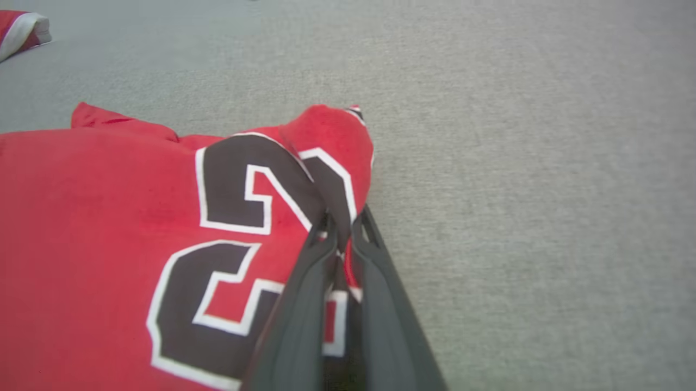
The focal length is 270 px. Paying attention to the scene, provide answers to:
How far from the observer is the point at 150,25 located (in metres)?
0.269

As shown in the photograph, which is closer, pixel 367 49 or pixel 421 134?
pixel 421 134

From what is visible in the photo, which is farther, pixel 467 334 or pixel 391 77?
pixel 391 77

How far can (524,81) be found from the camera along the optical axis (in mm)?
168

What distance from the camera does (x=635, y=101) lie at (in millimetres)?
154

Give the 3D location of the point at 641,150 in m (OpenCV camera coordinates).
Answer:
(0.161, -0.022, 0.138)

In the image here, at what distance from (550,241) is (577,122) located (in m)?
0.080

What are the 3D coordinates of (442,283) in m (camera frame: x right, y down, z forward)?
(0.042, 0.040, 0.116)

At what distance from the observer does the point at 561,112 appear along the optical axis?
6.04 inches

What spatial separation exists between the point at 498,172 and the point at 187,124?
0.191 metres

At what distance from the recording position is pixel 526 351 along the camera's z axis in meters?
0.103

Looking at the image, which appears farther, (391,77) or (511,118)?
(391,77)

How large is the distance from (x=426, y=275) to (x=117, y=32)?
380 mm

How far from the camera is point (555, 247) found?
0.390 feet

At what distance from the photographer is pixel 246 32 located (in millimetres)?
234

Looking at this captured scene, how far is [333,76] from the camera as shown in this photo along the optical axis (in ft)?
0.606

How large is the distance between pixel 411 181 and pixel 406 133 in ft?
0.103

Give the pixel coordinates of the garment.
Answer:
(109, 228)
